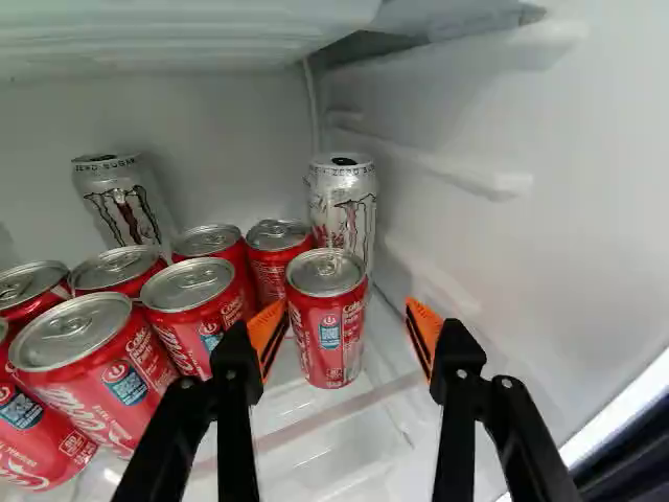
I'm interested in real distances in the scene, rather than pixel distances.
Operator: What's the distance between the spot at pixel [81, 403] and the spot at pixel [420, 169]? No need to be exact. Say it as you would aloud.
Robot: Twenty-four centimetres.
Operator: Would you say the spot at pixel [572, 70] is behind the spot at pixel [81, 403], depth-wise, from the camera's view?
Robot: No.
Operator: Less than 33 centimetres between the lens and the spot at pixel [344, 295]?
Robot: Yes.
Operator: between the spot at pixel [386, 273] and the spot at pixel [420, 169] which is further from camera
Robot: The spot at pixel [386, 273].
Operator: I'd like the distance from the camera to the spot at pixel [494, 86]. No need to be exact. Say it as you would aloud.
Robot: Twelve centimetres.
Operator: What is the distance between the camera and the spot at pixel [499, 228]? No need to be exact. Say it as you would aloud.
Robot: Fourteen centimetres.
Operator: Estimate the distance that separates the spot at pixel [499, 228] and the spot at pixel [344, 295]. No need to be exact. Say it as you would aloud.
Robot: Nine centimetres.
